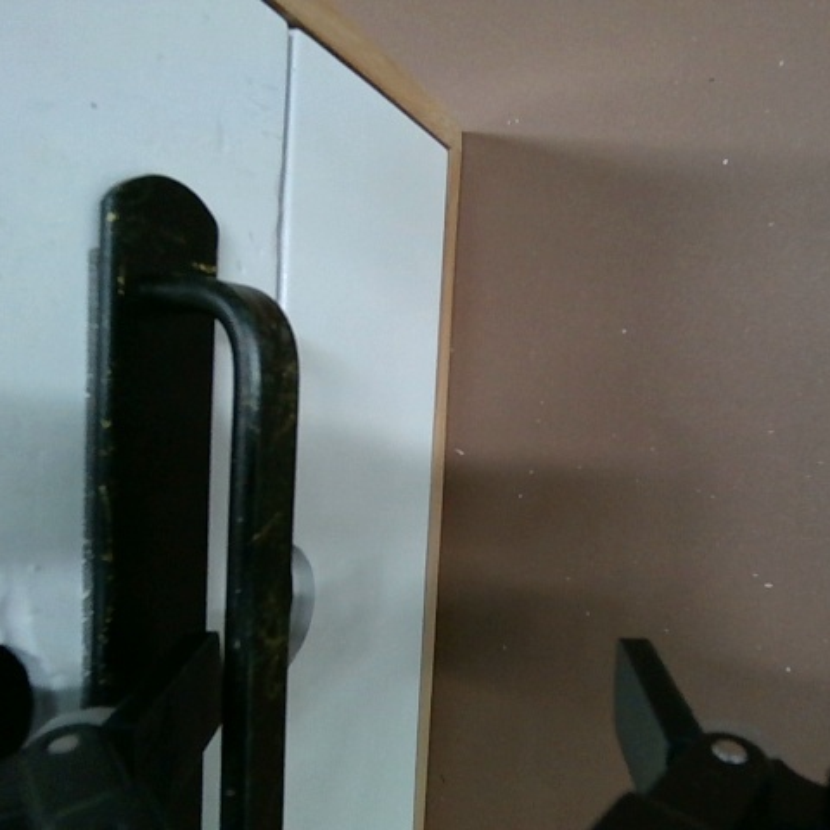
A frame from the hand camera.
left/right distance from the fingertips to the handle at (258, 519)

Left 2.8 centimeters.

